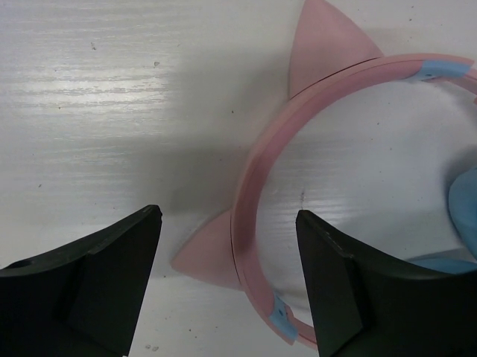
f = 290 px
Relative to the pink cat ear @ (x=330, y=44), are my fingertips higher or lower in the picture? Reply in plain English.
The fingertips are lower in the picture.
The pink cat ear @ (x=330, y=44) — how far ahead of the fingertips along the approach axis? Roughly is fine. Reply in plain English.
Measured along the approach axis, the fingertips are short of the pink cat ear @ (x=330, y=44) by 7 centimetres.
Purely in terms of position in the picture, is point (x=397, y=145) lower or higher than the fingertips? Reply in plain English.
Point (x=397, y=145) is higher in the picture.
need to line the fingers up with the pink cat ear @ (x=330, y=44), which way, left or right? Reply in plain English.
In this image, the pink cat ear @ (x=330, y=44) sits on the gripper's right.
